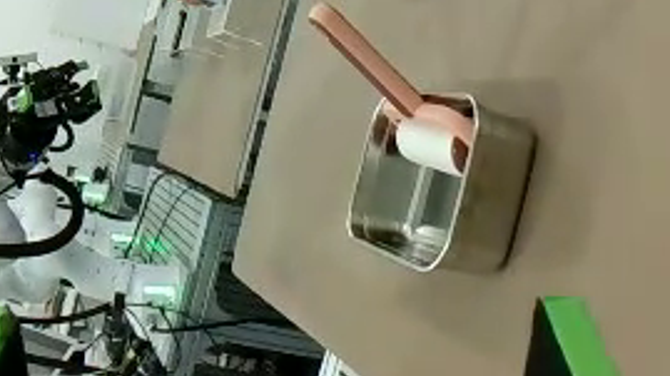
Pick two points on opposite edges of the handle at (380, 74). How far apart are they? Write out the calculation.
Physical span ~ 11.0 cm
Endpoints: (313, 7), (417, 111)
Apparent span = sqrt((417 - 313)**2 + (111 - 7)**2) = 147 px
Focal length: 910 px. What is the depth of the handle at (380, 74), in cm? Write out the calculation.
Depth = focal length * physical span / apparent span = 910 * 11.0 / 147 = 68.1 cm
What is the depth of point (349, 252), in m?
0.873
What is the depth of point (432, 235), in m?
0.721
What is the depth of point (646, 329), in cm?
46.1
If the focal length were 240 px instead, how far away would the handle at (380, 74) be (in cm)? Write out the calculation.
Depth = focal length * physical span / apparent span = 240 * 11.0 / 147 = 18.0 cm
